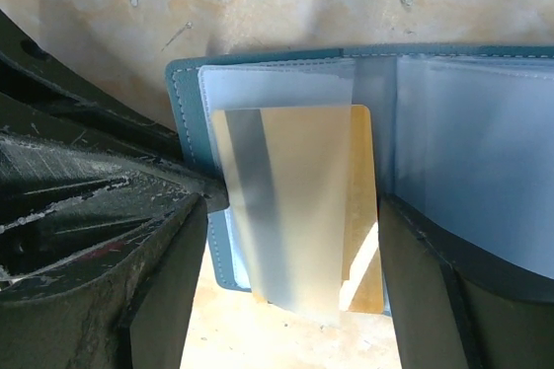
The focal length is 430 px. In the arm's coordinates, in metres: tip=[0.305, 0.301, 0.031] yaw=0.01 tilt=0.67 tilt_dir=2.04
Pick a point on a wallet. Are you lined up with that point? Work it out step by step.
Wallet: pixel (546, 148)
Where the gripper would land if lowered straight down: (293, 200)
Gap right in the image ≈ 0.075 m
Gap up in the image ≈ 0.026 m
Image right, in the arm's axes = (cos(yaw), sin(yaw)) = (cos(0.01), sin(0.01)) = (1.000, 0.010)
Image up, in the arm's axes = (-sin(yaw), cos(yaw)) = (-0.010, 1.000)
Move = gap right × image right + gap up × image up = 0.075 × (1.000, 0.010) + 0.026 × (-0.010, 1.000) = (0.075, 0.027) m
Target = tip + move = (0.305, 0.301) + (0.075, 0.027) = (0.380, 0.328) m
Distance to move = √(0.075² + 0.027²) = 0.080 m
Lined up (within 0.02 m)? 0.080 ≥ 0.02, so no
